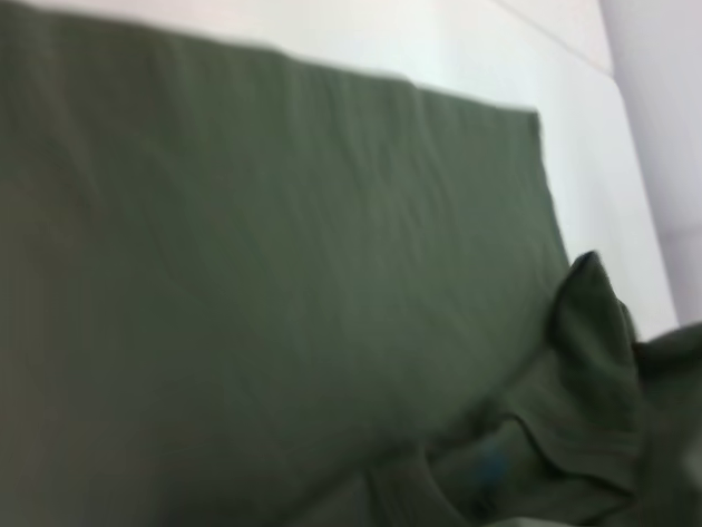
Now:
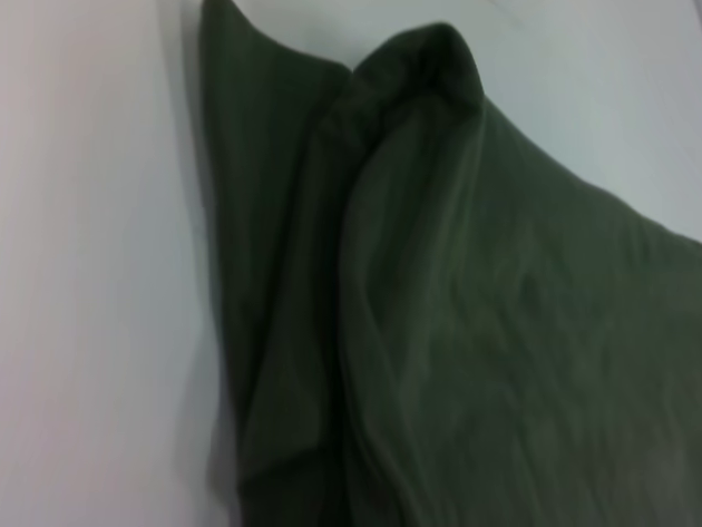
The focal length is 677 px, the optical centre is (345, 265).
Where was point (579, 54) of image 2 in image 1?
out of view
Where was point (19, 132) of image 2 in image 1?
out of view
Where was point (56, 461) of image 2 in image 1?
out of view
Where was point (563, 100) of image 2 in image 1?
out of view
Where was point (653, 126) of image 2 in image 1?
out of view
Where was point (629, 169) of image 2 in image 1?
[445, 42]
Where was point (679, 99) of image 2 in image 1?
out of view
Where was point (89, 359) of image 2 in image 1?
out of view
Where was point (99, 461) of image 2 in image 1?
out of view
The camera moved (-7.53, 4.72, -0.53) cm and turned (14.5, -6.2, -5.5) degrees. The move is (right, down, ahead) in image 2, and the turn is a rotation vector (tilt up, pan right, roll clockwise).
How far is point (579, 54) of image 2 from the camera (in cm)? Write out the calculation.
In image 1: out of view, so can't triangulate
Depth ≈ 51.6 cm
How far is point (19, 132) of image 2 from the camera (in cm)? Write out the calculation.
In image 1: out of view, so can't triangulate
Depth ≈ 17.1 cm
